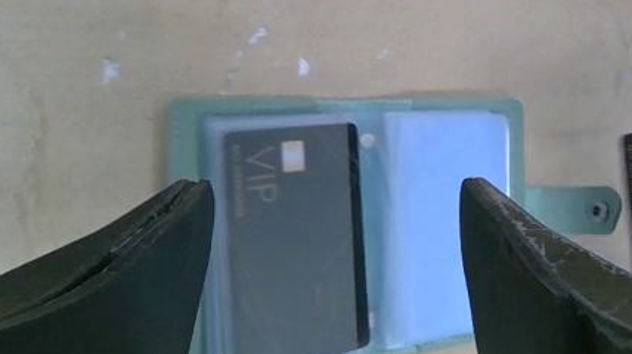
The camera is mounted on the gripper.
* **sideways move to the black credit card at (294, 188) (m; count left as positive):** +0.02
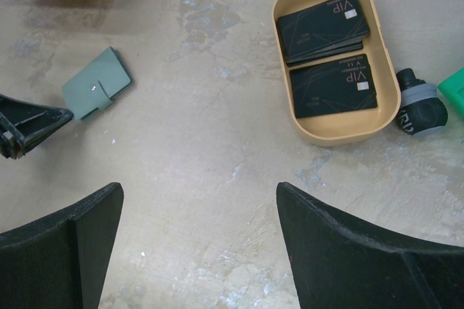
* **sideways move to the tan tray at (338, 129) (m; count left as positive):** -0.15
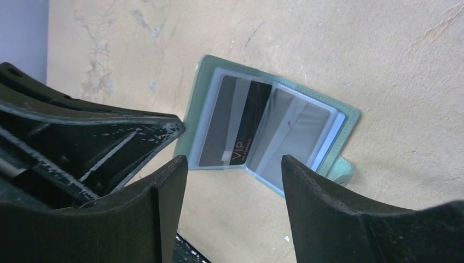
* **sideways move to the black card at (260, 89) (m; use signs: + is left):** -0.02
